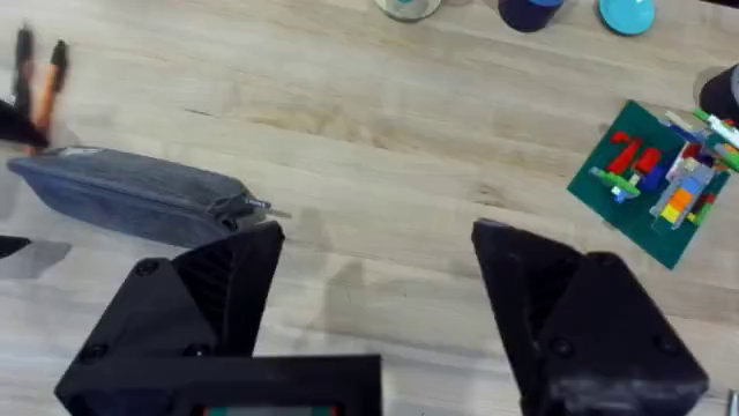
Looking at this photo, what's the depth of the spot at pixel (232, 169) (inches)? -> 19.7 in
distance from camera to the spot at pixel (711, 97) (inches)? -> 21.9 in
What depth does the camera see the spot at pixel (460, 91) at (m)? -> 0.546 m
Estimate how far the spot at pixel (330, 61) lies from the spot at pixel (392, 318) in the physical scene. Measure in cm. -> 32.6 cm
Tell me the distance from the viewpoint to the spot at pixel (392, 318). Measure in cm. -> 47.9 cm
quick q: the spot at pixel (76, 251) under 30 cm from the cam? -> no
